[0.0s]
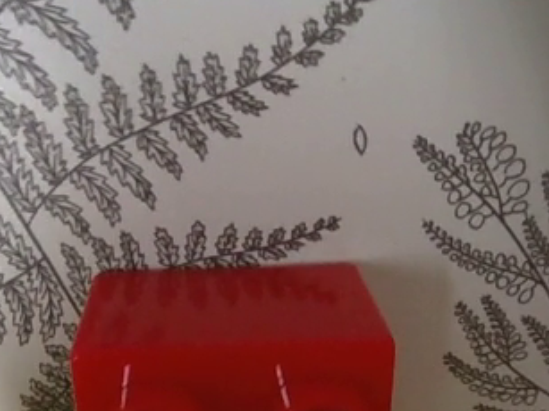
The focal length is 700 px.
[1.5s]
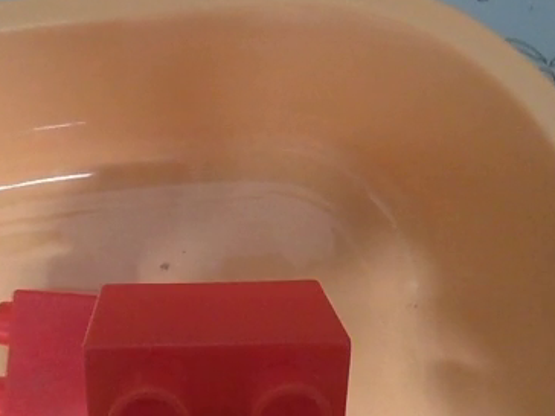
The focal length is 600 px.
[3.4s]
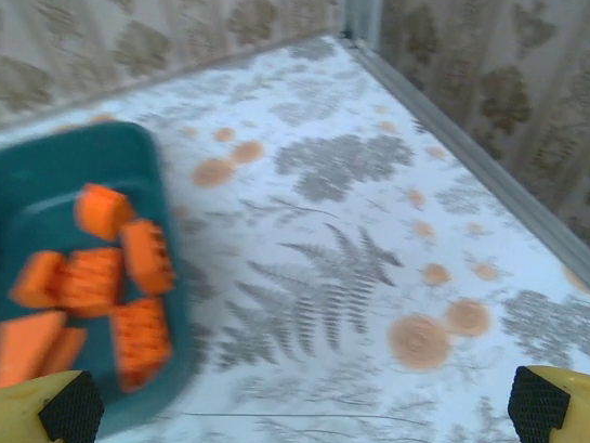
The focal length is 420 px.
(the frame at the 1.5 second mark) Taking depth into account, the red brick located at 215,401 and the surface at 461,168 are 62mm apart.
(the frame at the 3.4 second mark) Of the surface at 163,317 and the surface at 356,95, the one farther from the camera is the surface at 356,95.
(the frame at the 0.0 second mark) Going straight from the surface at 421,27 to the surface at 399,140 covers 12mm.
